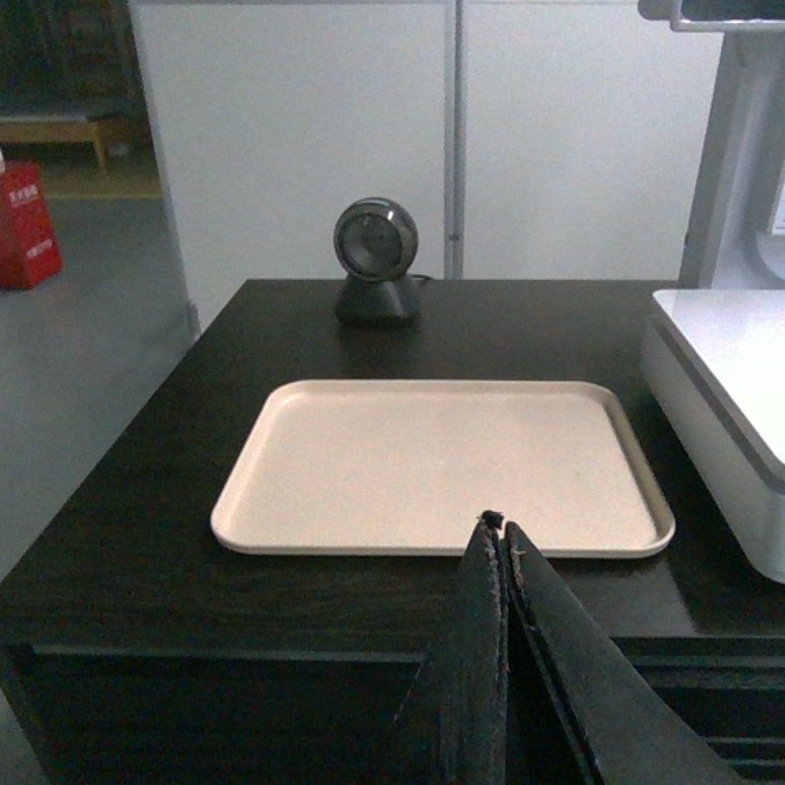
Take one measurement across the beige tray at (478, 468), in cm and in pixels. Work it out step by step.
Real span ≈ 30.2 cm
Edge pixels: (235, 466), (650, 470)
Apparent span = √((650 - 235)² + (470 - 466)²) = 415 px
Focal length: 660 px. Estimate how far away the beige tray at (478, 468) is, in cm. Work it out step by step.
Depth = focal length · real span / apparent span = 660 · 30.2 / 415 = 48.0 cm
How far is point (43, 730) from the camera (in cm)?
40.3
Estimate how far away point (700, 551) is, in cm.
41.2
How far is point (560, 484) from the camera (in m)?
0.474
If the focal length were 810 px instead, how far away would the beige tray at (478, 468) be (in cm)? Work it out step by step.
Depth = focal length · real span / apparent span = 810 · 30.2 / 415 = 58.9 cm
